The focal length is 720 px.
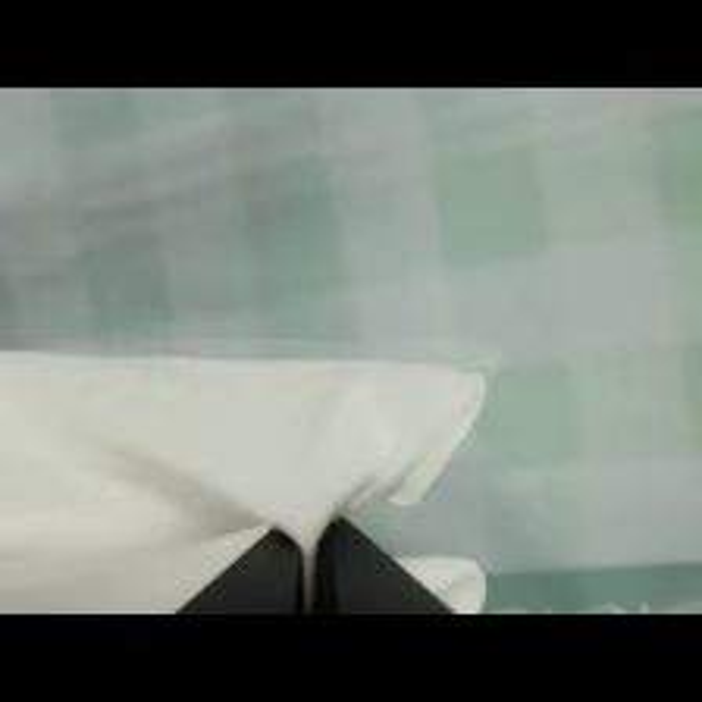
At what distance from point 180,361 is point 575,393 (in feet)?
0.550

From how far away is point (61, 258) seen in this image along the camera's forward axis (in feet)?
1.076

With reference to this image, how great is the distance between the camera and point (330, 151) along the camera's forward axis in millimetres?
294

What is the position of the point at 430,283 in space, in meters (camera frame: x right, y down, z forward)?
(0.051, -0.043, 0.292)

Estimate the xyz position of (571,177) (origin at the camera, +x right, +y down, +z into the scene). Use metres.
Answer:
(0.102, -0.082, 0.276)

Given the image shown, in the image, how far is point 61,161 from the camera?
0.322 meters

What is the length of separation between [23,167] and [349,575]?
10.37 inches

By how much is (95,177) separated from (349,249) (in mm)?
119

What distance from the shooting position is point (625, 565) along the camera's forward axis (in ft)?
0.941

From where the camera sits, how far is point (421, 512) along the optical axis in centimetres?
30.5

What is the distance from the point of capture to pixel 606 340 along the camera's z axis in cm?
27.9

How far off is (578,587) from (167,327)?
0.206m

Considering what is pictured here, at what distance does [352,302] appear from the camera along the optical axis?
30.0cm

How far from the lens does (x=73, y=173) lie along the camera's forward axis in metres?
0.321

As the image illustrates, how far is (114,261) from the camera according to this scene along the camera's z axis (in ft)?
1.057

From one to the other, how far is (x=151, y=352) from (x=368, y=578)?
0.665ft

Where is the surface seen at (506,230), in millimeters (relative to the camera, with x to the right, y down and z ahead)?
(79, -63, 283)

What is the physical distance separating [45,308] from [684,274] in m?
0.270
